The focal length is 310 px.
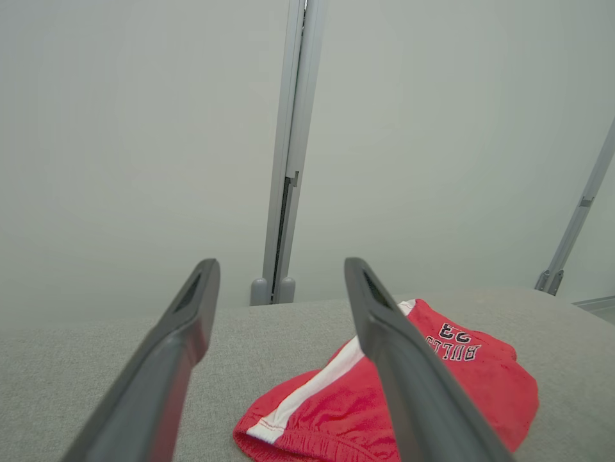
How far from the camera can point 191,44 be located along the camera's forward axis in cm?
53.3

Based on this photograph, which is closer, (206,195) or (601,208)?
(206,195)

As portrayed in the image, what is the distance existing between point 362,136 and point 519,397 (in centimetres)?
56.6

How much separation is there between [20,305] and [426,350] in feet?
2.581

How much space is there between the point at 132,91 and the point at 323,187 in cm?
41.1

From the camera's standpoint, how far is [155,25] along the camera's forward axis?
1.655 feet

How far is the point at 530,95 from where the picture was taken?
817 millimetres

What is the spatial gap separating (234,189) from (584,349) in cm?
62.4

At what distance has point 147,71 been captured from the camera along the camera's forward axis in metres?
0.522

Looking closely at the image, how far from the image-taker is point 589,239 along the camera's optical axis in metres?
1.089

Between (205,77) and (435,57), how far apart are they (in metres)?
0.488

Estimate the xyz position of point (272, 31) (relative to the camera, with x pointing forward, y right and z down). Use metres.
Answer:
(0.573, -0.063, -0.359)

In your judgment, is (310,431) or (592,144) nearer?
(310,431)

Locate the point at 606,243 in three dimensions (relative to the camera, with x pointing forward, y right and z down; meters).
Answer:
(1.129, 1.060, 0.044)

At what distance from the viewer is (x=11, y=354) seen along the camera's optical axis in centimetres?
28.3

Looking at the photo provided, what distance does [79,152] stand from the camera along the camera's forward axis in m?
0.524

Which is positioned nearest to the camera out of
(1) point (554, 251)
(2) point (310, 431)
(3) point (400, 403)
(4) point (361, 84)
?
(3) point (400, 403)

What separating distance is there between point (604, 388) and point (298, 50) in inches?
26.64

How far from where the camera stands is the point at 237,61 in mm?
569

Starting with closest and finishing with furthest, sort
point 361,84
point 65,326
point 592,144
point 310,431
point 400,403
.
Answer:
point 400,403
point 310,431
point 65,326
point 361,84
point 592,144

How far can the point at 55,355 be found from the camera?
0.288 metres

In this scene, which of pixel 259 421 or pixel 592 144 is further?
pixel 592 144

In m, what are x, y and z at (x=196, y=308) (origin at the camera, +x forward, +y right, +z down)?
(0.078, -0.028, 0.020)
